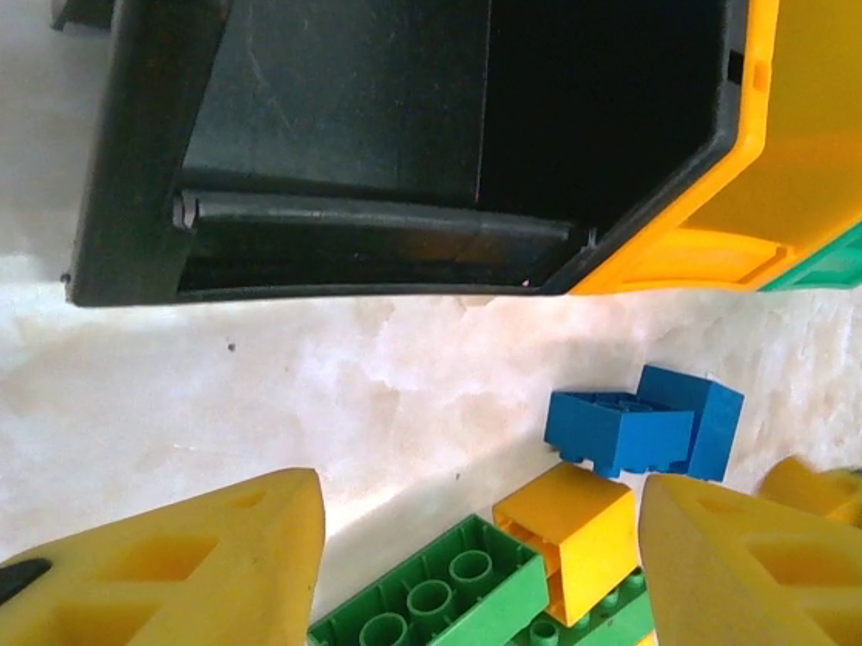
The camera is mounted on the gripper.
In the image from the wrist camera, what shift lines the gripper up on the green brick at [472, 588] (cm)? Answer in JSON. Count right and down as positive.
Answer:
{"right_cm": -0.3, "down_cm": 8.6}
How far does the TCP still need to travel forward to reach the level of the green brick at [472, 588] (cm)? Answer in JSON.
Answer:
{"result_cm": 4.9}
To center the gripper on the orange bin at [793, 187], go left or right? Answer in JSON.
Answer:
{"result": "right"}
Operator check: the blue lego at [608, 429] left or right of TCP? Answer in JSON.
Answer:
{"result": "right"}
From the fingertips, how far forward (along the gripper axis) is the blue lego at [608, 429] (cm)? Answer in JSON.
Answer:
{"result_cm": 9.3}
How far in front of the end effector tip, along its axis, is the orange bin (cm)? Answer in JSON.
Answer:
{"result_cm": 15.8}
